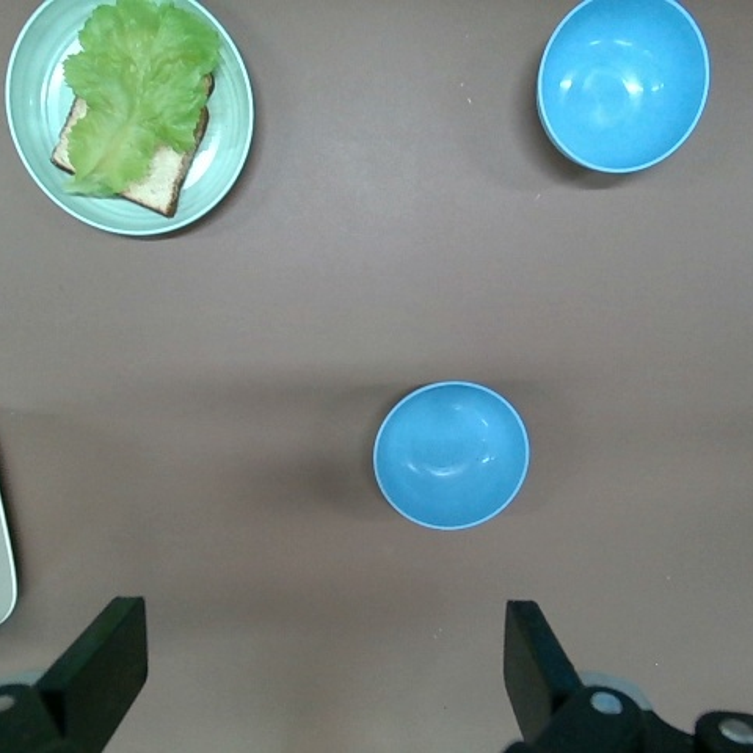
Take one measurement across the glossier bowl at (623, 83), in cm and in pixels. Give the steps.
Real size ≈ 13.2 cm
Edge pixels: (537, 87), (709, 87)
Size in the image = 709 - 537 = 172 px
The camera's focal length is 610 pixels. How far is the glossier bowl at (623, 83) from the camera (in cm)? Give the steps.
Depth = focal length · real size / size in the image = 610 · 13.2 / 172 = 46.8 cm
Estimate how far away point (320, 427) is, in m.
0.57
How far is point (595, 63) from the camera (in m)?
0.50
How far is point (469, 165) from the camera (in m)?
0.52
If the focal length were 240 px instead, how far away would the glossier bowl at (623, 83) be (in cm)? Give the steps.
Depth = focal length · real size / size in the image = 240 · 13.2 / 172 = 18.4 cm
